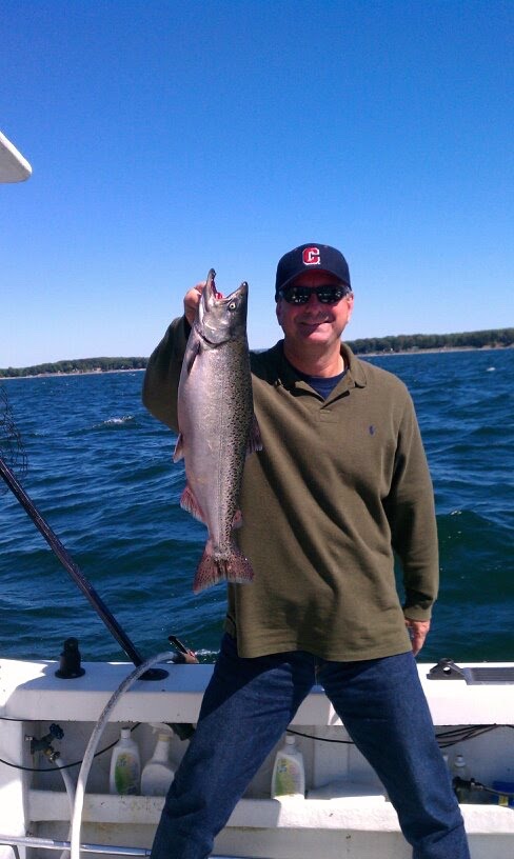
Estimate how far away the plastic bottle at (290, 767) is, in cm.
334.0
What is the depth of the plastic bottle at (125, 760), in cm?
343.2
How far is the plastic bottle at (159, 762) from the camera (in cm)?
340.4
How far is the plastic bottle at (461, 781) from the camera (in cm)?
338.5
